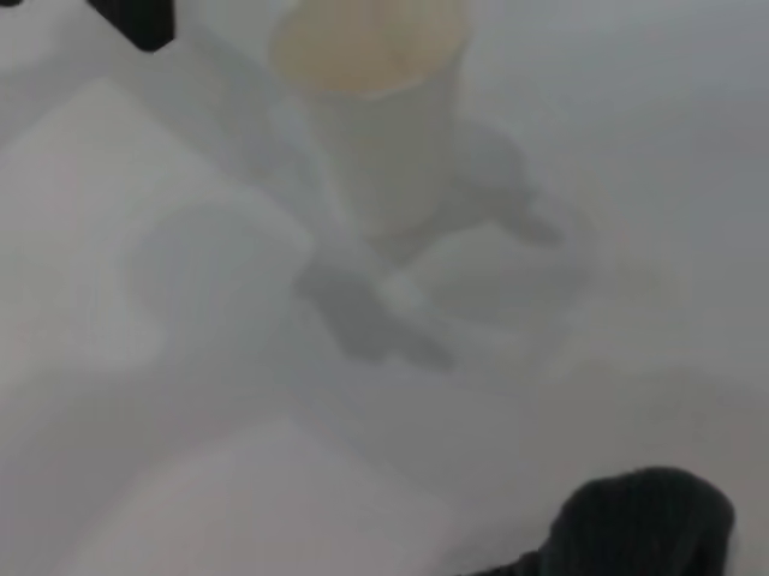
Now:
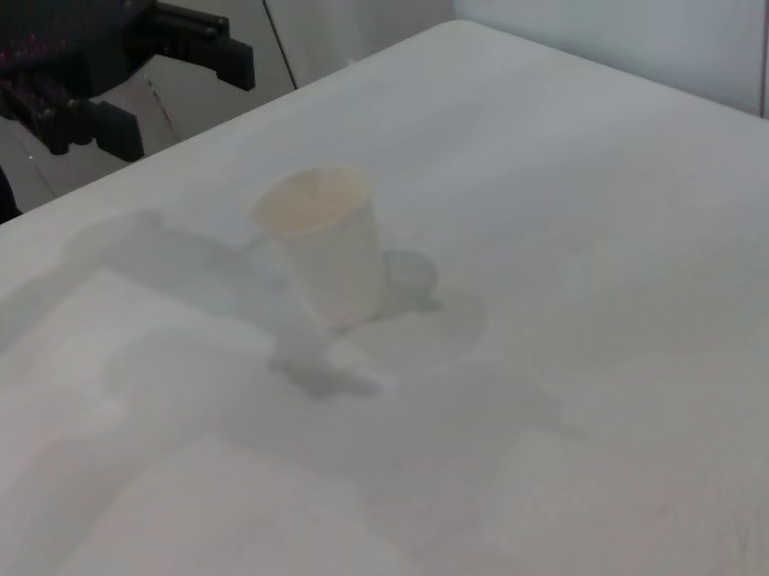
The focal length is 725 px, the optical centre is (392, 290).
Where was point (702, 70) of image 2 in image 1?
out of view
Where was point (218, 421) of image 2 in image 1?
[198, 366]
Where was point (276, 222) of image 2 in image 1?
[306, 74]
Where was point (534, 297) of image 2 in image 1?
[675, 233]
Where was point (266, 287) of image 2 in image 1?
[274, 153]
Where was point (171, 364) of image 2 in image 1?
[133, 257]
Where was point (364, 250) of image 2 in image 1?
[440, 138]
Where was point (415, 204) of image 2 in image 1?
[494, 50]
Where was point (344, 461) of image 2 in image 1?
[384, 468]
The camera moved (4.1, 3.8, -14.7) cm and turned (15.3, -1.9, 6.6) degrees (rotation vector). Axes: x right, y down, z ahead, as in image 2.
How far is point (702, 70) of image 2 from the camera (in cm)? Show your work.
Match in image 1: out of view, so can't triangulate
Depth ≈ 56.9 cm
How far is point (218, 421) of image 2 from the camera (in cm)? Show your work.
Match in image 1: (198, 366)
Lens distortion: small
With the camera's turn undone = (198, 366) rotated by (-15.3, 1.9, -6.6) degrees = (233, 593)
Disparity in y = 593 - 421 = 172 px
Pixels from centre = 593 - 290 = 303 px
Depth = (focal length × move down - pixels from centre × move ahead) / disparity = (725 × 3.8 - 303 × (-14.7)) / 172 = (2755 - (-4454.1)) / 172 = 7209.1 / 172 = 41.9 cm
